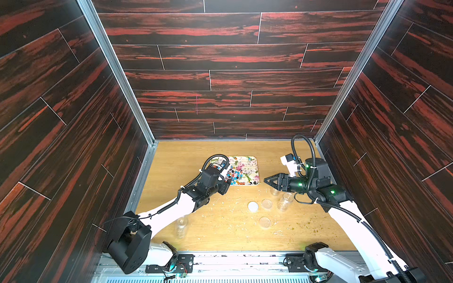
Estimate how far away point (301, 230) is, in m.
0.84
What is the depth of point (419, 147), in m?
0.59
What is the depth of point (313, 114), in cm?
108.8
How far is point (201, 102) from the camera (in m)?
1.00
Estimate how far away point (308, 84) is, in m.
0.93
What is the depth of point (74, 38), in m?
0.64
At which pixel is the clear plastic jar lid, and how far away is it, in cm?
(266, 204), 92.6 cm
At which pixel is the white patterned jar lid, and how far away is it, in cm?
(253, 207), 90.7 cm
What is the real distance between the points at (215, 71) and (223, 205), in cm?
69.0
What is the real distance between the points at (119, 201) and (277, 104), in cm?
102.0
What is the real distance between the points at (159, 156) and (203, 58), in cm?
65.8
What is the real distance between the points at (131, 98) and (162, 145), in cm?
35.6
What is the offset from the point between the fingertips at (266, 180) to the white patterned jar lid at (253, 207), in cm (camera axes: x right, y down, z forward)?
-2.8, 16.7, 18.4
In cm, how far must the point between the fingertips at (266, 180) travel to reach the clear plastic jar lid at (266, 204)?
26.1
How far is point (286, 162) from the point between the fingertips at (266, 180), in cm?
11.3
